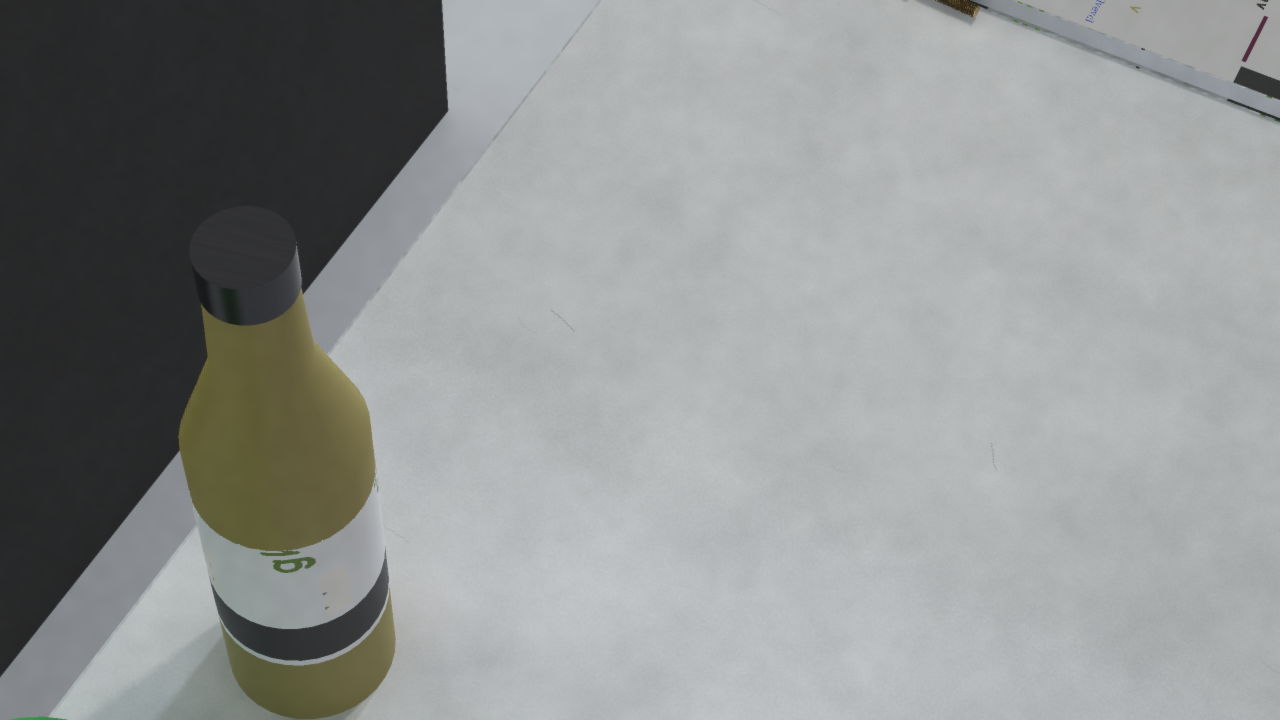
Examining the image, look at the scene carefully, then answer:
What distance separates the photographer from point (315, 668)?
0.813m

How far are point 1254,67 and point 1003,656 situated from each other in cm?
30.9

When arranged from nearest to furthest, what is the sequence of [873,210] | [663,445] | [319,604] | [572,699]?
[319,604]
[572,699]
[663,445]
[873,210]

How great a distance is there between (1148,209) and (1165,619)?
0.195 metres

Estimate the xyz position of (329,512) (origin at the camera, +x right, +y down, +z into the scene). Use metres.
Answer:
(-0.097, 0.047, 0.742)

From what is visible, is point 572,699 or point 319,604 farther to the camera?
point 572,699

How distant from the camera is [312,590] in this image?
2.532ft

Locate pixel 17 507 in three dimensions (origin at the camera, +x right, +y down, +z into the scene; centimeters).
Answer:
(-39.5, 9.4, 151.2)

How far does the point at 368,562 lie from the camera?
78.5 cm

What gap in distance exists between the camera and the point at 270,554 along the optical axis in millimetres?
750

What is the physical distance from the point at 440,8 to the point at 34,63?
520mm

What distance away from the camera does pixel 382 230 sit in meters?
1.818

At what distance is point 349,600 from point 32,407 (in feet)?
2.440

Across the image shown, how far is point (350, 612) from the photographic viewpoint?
2.609ft

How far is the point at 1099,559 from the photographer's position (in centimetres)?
88.9

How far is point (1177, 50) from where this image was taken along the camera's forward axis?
1.025 m

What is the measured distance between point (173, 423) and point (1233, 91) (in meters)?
0.886

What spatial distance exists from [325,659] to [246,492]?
10.5 cm

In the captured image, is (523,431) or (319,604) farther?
(523,431)

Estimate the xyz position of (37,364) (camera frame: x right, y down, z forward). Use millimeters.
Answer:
(-369, 3, 1460)

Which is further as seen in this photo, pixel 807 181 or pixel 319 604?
pixel 807 181

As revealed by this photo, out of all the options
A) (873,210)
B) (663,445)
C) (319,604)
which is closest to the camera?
(319,604)

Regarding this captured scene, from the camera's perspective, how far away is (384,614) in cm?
82.5
